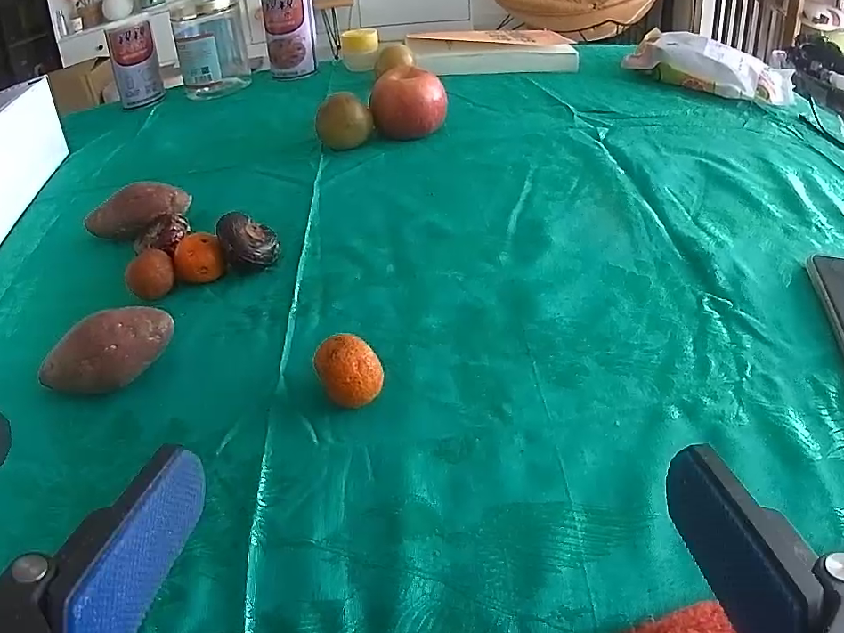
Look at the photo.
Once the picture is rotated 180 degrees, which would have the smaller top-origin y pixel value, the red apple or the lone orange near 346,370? the lone orange
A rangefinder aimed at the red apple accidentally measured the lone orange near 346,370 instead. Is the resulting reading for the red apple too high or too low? too low
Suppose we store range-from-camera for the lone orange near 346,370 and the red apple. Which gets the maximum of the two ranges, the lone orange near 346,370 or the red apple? the red apple
